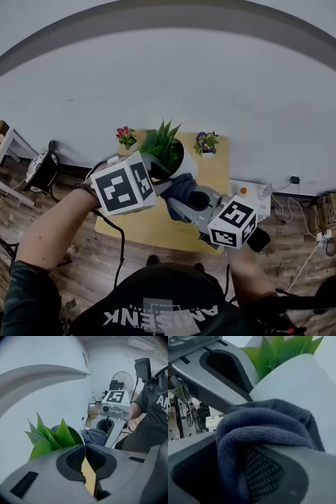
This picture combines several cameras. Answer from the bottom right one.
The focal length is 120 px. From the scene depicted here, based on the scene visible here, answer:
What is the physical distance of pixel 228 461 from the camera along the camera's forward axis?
100mm

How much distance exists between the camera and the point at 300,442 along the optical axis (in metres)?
0.09

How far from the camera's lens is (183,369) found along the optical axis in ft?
0.38

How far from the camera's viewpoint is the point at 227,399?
0.383 feet

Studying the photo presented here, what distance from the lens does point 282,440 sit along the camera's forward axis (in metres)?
0.09

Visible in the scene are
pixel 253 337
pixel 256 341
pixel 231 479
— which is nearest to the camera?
pixel 231 479

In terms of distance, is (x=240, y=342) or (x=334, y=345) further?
(x=240, y=342)

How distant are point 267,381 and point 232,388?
0.04m

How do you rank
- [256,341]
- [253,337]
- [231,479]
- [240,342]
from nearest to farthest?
[231,479]
[253,337]
[256,341]
[240,342]

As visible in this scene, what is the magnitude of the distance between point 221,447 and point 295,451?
51 millimetres

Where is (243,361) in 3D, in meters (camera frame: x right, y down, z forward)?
(-0.010, -0.074, 0.146)

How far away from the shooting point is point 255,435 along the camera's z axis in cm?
9.0

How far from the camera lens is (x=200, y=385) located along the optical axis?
4.58 inches

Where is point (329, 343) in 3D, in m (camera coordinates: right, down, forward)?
(0.334, -0.280, 0.408)

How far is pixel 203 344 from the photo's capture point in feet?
0.43

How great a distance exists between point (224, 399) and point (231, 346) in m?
0.09

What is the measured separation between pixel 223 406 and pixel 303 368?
0.285ft

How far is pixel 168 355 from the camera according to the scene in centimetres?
11.0

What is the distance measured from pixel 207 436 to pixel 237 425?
26 mm

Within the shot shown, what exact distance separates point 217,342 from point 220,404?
0.10 meters

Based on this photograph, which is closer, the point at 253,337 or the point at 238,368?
the point at 238,368

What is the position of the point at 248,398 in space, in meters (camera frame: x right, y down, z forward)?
(-0.003, -0.021, 0.122)
